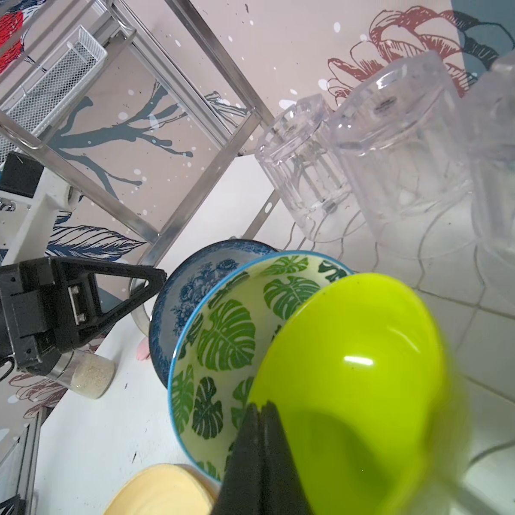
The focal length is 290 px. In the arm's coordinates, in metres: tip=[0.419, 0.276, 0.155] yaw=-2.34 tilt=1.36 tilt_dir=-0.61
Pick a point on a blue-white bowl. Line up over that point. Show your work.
Blue-white bowl: pixel (218, 258)
Spot straight below the gripper: (404, 498)
Offset right in the image ≈ -0.056 m
Offset up in the image ≈ 0.127 m
Image right, in the arm's axes = (cos(yaw), sin(yaw)) = (cos(-2.34), sin(-2.34)) = (-0.696, -0.718)
Image up, in the arm's axes = (-sin(yaw), cos(yaw)) = (0.718, -0.696)
Move = offset right * image right + offset up * image up = -0.056 * (-0.696, -0.718) + 0.127 * (0.718, -0.696) = (0.130, -0.048) m
New position = tip + move = (0.419, 0.276) + (0.130, -0.048) = (0.549, 0.228) m
Distance to move = sqrt(0.130^2 + (-0.048)^2) = 0.139 m
Already lined up (within 0.02 m)? 0.139 >= 0.02, so no
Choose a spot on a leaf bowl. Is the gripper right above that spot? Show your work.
Leaf bowl: pixel (244, 310)
Spot straight below the gripper: (404, 498)
Offset right in the image ≈ -0.033 m
Offset up in the image ≈ 0.075 m
Image right, in the arm's axes = (cos(yaw), sin(yaw)) = (cos(-2.34), sin(-2.34)) = (-0.696, -0.718)
Image up, in the arm's axes = (-sin(yaw), cos(yaw)) = (0.718, -0.696)
Move = offset right * image right + offset up * image up = -0.033 * (-0.696, -0.718) + 0.075 * (0.718, -0.696) = (0.077, -0.029) m
New position = tip + move = (0.419, 0.276) + (0.077, -0.029) = (0.496, 0.247) m
Distance to move = sqrt(0.077^2 + (-0.029)^2) = 0.082 m
Lined up (within 0.02 m)? 0.082 >= 0.02, so no
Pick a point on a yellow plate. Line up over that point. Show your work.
Yellow plate: pixel (164, 490)
Spot straight below the gripper: (404, 498)
Offset right in the image ≈ -0.185 m
Offset up in the image ≈ 0.020 m
Image right, in the arm's axes = (cos(yaw), sin(yaw)) = (cos(-2.34), sin(-2.34)) = (-0.696, -0.718)
Image up, in the arm's axes = (-sin(yaw), cos(yaw)) = (0.718, -0.696)
Move = offset right * image right + offset up * image up = -0.185 * (-0.696, -0.718) + 0.020 * (0.718, -0.696) = (0.143, 0.119) m
New position = tip + move = (0.419, 0.276) + (0.143, 0.119) = (0.562, 0.395) m
Distance to move = sqrt(0.143^2 + 0.119^2) = 0.186 m
Already lined up (within 0.02 m)? 0.186 >= 0.02, so no
